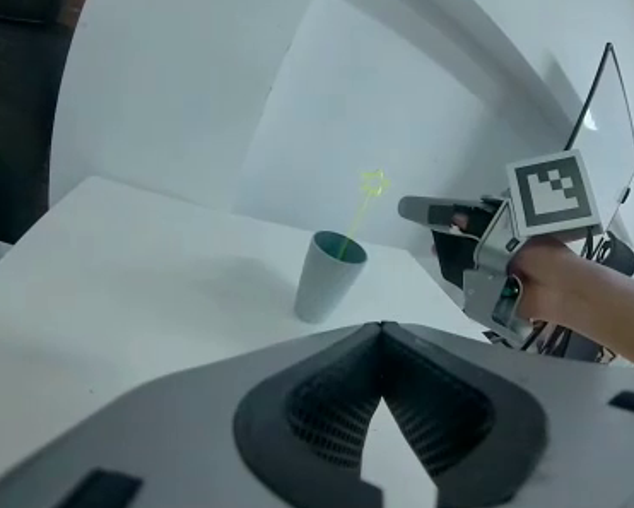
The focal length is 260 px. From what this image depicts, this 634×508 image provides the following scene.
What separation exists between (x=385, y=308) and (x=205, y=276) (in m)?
0.31

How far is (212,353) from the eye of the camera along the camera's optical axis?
0.29 meters

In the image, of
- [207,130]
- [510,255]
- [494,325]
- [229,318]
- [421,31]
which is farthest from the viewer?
[421,31]

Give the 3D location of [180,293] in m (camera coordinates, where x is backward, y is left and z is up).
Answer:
(-0.338, 0.179, -0.055)

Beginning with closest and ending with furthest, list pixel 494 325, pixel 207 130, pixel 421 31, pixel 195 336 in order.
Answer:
pixel 494 325 → pixel 195 336 → pixel 207 130 → pixel 421 31

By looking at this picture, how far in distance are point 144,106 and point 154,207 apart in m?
0.19

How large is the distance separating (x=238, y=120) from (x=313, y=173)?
1.034 feet

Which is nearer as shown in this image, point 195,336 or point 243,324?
point 195,336

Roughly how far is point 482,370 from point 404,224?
3.011ft

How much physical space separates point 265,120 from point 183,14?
1.060 ft

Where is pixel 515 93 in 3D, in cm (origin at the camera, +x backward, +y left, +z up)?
(-67.5, -75.4, 60.8)

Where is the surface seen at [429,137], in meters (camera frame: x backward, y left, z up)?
(-0.734, -0.366, 0.381)

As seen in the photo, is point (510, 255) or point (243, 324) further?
point (243, 324)

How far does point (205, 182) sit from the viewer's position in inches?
20.10

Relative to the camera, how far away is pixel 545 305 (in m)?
0.16

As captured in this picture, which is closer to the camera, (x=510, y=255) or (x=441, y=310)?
(x=510, y=255)

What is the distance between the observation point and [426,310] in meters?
0.51

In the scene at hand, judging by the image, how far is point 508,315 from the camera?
0.18m

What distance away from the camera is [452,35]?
532 millimetres

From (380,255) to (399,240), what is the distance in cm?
34.7

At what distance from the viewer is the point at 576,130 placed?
477mm

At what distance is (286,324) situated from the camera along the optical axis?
14.46 inches

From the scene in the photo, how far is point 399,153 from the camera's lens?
74.7 cm
